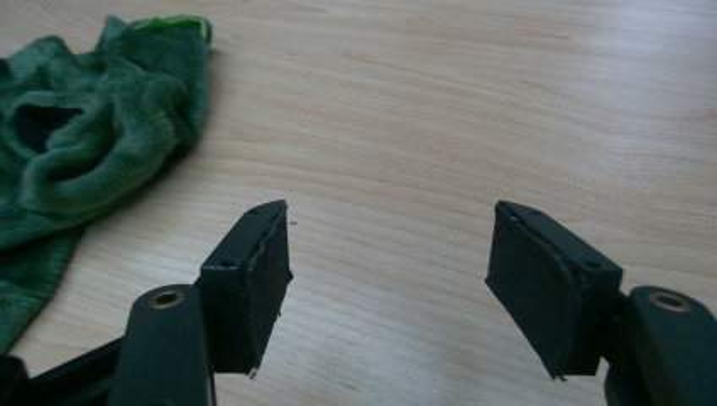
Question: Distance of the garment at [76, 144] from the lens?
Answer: The distance between the lens and the garment at [76, 144] is 153 mm.

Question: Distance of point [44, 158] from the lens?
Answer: The distance between the lens and point [44, 158] is 147 mm.

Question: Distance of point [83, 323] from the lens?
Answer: The distance between the lens and point [83, 323] is 145 mm.

